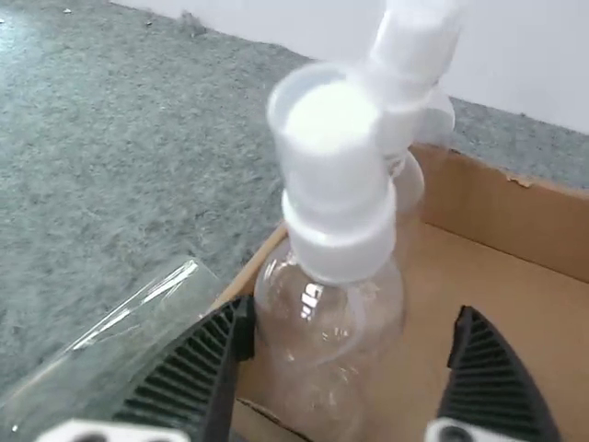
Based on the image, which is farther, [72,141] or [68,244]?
[72,141]

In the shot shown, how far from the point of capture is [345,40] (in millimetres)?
381

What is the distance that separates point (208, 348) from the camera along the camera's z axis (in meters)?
0.097

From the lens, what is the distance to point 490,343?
10.4 centimetres

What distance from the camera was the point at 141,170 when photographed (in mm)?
280

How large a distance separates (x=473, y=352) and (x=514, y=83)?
29.9 cm

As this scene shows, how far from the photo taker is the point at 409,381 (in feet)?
0.600

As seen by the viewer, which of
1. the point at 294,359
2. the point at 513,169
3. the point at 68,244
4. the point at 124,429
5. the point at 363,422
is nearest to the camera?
the point at 124,429

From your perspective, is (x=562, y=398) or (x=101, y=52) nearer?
(x=562, y=398)

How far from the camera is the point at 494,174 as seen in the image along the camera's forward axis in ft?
0.688

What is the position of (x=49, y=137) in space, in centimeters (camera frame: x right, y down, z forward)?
(-18.6, -6.2, 30.5)

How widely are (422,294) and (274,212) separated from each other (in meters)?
0.099

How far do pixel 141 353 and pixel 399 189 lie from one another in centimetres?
13.8

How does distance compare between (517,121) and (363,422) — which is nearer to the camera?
(363,422)

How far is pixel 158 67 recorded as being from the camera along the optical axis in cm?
38.5

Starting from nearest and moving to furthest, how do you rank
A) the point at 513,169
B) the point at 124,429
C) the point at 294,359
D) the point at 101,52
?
the point at 124,429, the point at 294,359, the point at 513,169, the point at 101,52

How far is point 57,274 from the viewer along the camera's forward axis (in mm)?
220

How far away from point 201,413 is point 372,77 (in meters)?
0.088

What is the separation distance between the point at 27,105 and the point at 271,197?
0.747 ft

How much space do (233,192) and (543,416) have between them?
0.706 feet

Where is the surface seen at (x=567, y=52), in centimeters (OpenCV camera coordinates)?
(19.2, -12.3, 30.2)

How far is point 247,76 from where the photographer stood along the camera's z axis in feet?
1.236

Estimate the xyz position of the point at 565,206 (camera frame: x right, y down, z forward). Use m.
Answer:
(0.127, -0.007, 0.202)
